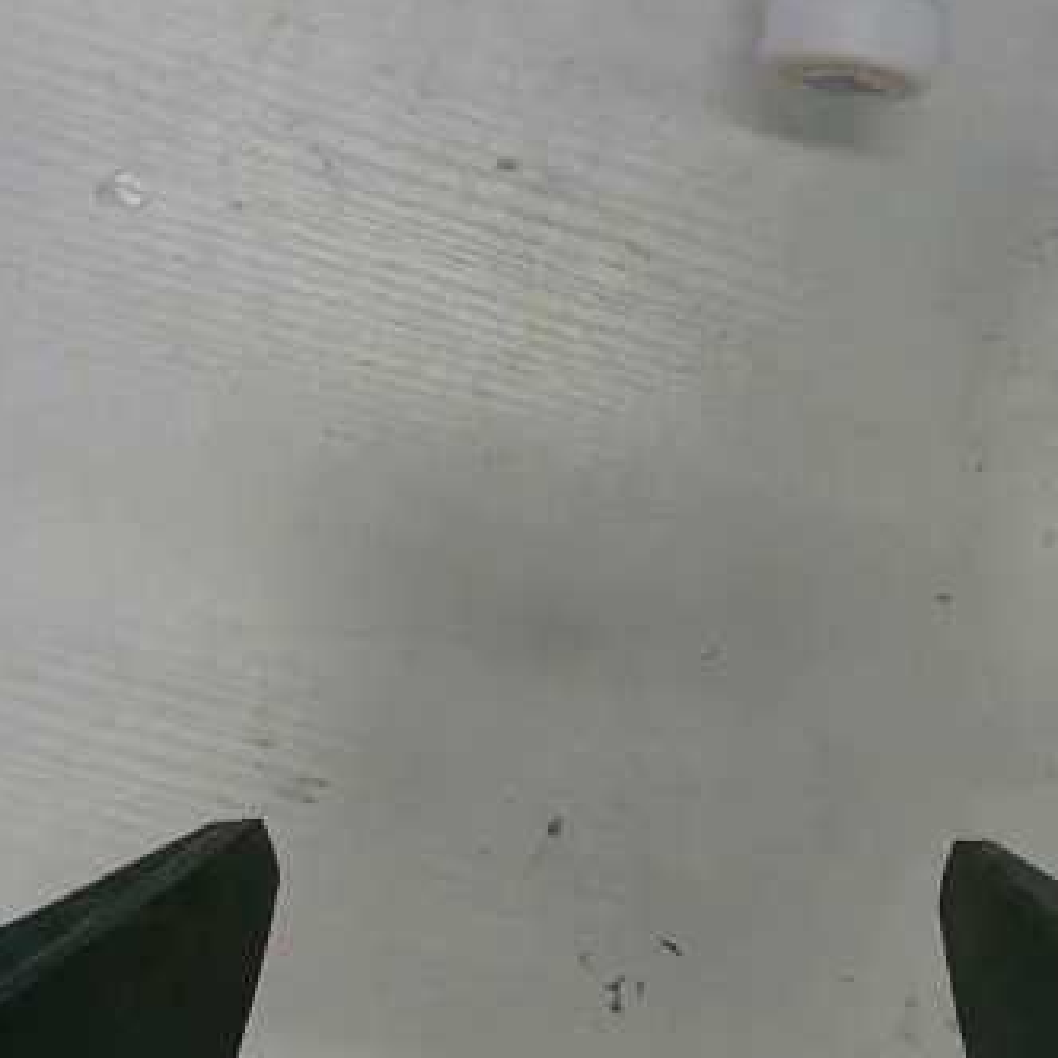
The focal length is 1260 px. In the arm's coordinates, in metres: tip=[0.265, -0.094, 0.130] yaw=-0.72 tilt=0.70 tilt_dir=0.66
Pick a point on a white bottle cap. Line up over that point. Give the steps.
White bottle cap: at (858, 17)
Spot straight below the gripper: (537, 685)
Error right in the image ~ 0.058 m
Error up in the image ~ 0.127 m
Image right, in the arm's axes = (cos(yaw), sin(yaw)) = (cos(-0.72), sin(-0.72)) = (0.752, -0.659)
Image up, in the arm's axes = (-sin(yaw), cos(yaw)) = (0.659, 0.752)
Move = error right * image right + error up * image up = 0.058 * (0.752, -0.659) + 0.127 * (0.659, 0.752) = (0.127, 0.057) m
New position = tip + move = (0.265, -0.094) + (0.127, 0.057) = (0.392, -0.037) m
Length of the move = sqrt(0.127**2 + 0.057**2) = 0.139 m
Lined up before the move (within 0.02 m)? 0.139 >= 0.02, so no
